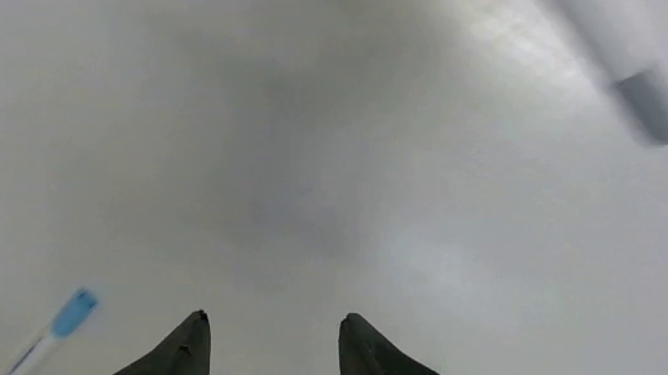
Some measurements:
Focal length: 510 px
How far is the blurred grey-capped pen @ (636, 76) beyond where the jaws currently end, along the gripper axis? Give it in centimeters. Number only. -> 7.7
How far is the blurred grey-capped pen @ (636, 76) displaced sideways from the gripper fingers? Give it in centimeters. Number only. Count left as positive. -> -12.5
